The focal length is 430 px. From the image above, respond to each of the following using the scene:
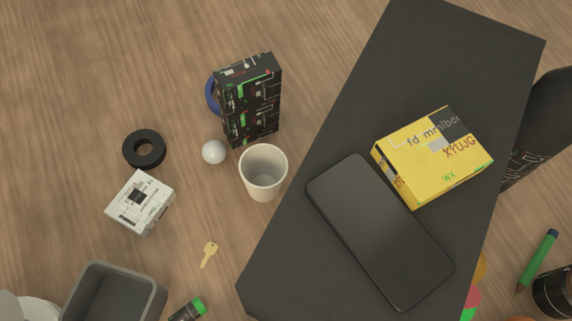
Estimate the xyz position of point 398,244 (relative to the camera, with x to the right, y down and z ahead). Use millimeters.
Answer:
(107, 80, 411)

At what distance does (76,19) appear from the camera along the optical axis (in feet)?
2.773

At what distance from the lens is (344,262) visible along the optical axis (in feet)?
1.342

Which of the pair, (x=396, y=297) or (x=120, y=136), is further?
(x=120, y=136)

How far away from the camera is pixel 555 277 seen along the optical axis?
2.004 feet

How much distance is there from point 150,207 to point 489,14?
2.541 feet

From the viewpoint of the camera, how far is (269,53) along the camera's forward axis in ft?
2.001

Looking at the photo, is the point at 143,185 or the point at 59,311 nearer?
the point at 59,311

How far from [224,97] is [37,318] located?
392 millimetres

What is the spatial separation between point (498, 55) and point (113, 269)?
573 mm

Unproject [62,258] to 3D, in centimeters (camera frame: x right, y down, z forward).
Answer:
(-33.7, 14.9, 65.2)

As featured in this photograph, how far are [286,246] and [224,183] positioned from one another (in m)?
0.321

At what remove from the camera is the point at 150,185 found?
2.228 feet

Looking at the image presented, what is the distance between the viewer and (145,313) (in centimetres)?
55.4

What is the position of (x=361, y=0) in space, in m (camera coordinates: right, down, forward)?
(0.156, -0.335, 0.900)

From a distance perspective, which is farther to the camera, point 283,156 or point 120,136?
point 120,136

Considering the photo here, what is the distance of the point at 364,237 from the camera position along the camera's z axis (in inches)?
16.21

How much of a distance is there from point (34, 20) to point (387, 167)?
2.519 feet

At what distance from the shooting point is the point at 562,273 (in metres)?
0.599

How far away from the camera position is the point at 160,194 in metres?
0.673

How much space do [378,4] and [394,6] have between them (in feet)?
1.229

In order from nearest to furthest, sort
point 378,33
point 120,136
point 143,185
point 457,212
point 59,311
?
point 457,212, point 378,33, point 59,311, point 143,185, point 120,136

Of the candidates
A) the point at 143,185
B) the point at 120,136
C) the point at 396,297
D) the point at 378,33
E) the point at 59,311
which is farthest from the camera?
the point at 120,136
